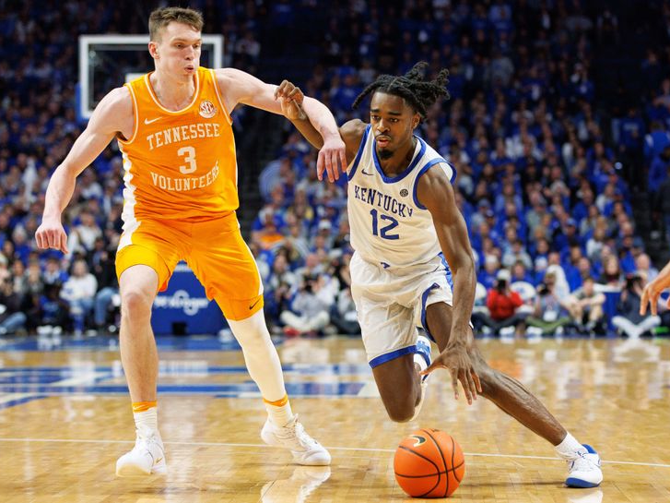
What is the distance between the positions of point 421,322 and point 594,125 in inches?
565

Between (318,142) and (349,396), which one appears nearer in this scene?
(318,142)

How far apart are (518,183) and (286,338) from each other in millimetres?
5323

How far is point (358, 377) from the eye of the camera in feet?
30.7

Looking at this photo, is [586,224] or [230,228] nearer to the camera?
[230,228]

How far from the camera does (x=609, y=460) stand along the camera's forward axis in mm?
5286

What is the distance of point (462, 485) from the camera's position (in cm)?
469

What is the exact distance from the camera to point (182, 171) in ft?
16.5

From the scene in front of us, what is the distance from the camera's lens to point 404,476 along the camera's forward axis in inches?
175

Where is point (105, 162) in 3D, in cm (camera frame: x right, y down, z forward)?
(-454, -175, 1883)

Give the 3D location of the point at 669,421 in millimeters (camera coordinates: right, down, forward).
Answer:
(2339, 1186, 6638)

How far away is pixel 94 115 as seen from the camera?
4.89 metres

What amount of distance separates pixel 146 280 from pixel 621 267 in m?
11.9

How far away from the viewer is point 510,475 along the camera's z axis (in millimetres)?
4887

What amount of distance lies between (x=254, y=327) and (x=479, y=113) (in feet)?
47.2

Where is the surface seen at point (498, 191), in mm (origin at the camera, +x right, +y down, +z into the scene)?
(2917, -1071, 16987)

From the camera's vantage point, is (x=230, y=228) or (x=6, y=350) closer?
(x=230, y=228)

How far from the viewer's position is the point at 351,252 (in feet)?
50.8

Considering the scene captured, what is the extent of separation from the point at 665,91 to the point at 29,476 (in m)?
16.9

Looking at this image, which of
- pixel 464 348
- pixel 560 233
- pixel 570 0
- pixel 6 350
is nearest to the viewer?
pixel 464 348

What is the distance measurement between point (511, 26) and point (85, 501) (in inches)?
718

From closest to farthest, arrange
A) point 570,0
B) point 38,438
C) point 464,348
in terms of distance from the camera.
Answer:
point 464,348, point 38,438, point 570,0

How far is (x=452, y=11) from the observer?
21.3 m
